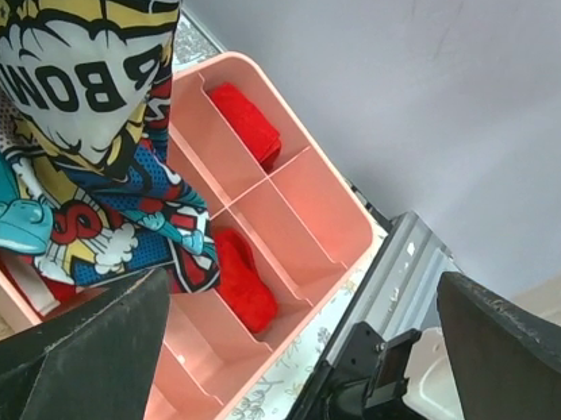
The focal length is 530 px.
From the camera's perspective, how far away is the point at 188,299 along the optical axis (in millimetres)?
435

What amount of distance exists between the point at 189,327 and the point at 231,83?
0.783 ft

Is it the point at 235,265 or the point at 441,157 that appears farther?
the point at 441,157

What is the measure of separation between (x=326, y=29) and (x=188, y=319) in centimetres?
35.1

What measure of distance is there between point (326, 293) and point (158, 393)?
0.526 ft

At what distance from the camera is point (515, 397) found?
9.4 cm

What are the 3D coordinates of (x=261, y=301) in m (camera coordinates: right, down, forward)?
(-0.015, 0.078, 0.448)

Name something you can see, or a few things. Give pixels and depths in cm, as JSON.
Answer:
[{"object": "pink compartment tray", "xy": [292, 201], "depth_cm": 53.0}]

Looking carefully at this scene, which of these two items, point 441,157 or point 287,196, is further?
point 441,157

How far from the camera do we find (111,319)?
11.1 centimetres

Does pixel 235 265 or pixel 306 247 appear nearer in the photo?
pixel 235 265

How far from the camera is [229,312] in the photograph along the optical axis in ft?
1.369

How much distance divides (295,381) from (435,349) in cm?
16.6

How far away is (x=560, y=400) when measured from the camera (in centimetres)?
7.8

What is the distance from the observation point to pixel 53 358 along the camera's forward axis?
3.41 inches

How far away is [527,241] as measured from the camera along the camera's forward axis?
24.97 inches

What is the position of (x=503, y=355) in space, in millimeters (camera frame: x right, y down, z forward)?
(44, 28, 100)

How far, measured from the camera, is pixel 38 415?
0.081 m
